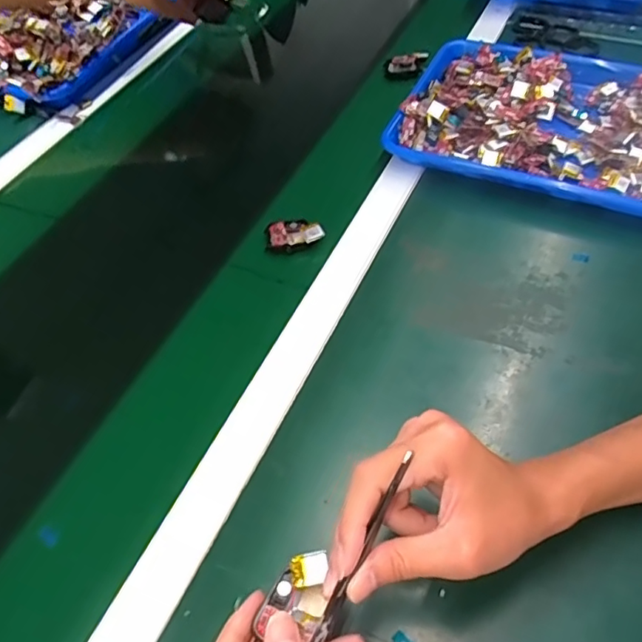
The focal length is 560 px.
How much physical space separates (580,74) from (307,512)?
0.601 m

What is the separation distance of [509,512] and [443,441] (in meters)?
0.054

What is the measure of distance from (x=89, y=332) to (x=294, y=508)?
82.5cm

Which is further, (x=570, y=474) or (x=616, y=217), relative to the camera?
(x=616, y=217)

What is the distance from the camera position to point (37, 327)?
1071 mm

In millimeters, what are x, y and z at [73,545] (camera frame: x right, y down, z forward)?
(-190, 175, 451)

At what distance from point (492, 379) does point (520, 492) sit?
0.507 ft

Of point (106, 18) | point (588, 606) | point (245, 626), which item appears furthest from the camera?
point (106, 18)

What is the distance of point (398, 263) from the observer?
0.533 meters

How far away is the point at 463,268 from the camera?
1.720ft

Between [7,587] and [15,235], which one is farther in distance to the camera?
[15,235]

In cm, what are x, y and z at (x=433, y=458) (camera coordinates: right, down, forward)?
(5.7, 7.0, 27.8)

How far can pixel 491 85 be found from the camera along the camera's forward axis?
64.6cm

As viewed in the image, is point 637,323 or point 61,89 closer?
point 637,323

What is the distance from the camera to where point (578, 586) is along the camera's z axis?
34.0 centimetres

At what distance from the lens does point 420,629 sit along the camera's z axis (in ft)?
1.107

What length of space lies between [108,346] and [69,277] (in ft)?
0.501

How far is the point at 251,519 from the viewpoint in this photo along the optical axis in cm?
39.6

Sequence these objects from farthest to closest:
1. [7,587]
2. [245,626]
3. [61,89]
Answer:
[61,89], [7,587], [245,626]

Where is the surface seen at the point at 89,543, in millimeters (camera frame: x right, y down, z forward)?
(-180, 175, 456)

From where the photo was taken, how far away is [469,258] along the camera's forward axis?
1.742ft

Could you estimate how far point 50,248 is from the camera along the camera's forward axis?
100.8cm

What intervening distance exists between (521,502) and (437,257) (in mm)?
294
